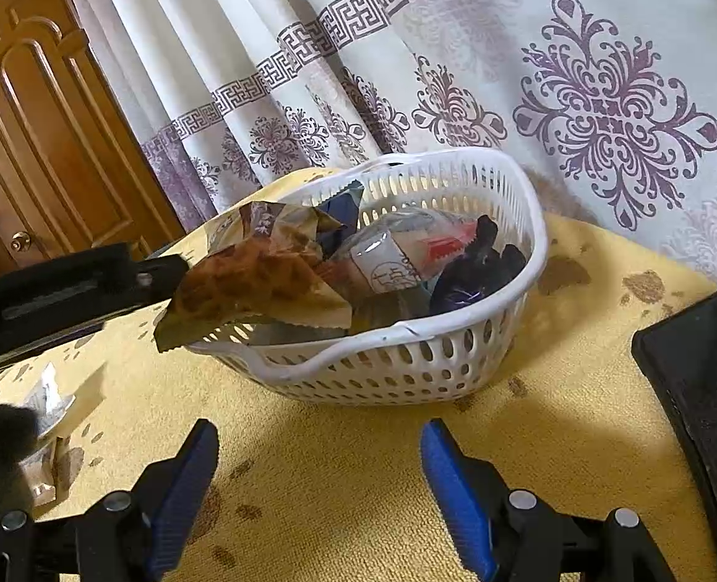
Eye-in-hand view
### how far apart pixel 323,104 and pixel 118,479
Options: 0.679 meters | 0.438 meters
0.438 meters

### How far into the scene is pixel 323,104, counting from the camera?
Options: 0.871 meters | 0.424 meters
0.424 meters

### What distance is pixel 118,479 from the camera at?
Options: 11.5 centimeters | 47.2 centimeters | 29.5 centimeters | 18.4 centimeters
18.4 centimeters

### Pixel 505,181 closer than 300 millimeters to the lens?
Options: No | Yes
Yes

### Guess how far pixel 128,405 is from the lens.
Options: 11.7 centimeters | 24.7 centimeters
24.7 centimeters

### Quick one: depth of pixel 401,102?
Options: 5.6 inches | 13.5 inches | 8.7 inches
13.5 inches

